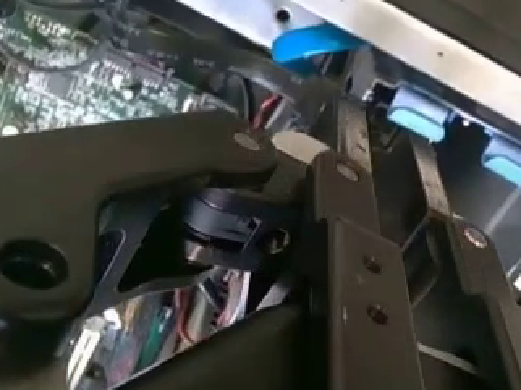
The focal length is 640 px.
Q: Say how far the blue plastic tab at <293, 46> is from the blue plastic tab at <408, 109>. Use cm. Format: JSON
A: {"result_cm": 3.6}
